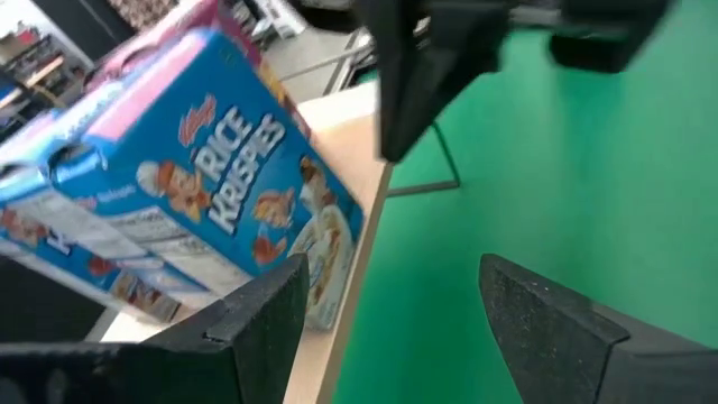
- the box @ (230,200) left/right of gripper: left
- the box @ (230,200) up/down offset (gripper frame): up: 1.2cm
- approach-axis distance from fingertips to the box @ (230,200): 2.8cm
